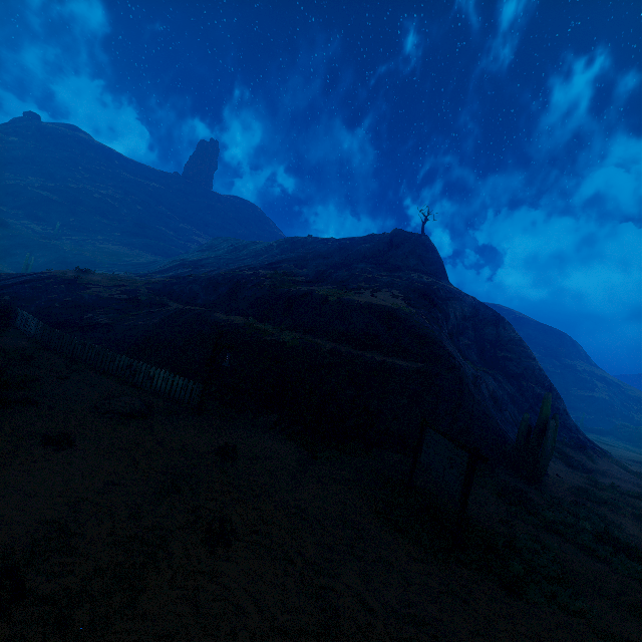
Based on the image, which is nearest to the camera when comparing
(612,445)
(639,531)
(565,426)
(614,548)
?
(614,548)

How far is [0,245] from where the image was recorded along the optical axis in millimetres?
62312

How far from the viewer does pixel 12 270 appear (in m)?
58.5

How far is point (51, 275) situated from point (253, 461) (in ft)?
91.4

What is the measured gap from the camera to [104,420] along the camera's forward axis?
9219 millimetres

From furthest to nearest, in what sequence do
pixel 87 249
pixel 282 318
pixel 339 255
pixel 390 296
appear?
1. pixel 87 249
2. pixel 339 255
3. pixel 390 296
4. pixel 282 318

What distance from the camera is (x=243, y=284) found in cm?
2734

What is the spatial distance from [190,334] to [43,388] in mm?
6915

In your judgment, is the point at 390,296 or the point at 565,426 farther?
the point at 565,426

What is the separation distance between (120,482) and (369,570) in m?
5.09

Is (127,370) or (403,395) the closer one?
(127,370)

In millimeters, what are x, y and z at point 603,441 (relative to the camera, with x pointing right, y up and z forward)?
(46816, -20040, 53219)

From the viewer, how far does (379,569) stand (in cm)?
589

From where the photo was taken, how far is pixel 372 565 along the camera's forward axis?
5.96 m

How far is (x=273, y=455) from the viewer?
9609 mm

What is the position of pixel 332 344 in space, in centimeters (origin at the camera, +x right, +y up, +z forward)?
(57, -117, 1588)

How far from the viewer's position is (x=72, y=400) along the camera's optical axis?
33.1ft

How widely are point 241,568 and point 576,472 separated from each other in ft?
76.8

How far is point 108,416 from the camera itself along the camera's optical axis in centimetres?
946

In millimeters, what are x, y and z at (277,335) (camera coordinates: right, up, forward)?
(-2188, -729, 16094)

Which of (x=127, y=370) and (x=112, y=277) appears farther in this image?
(x=112, y=277)

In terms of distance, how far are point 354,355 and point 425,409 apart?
13.5ft

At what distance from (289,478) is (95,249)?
92.4 meters
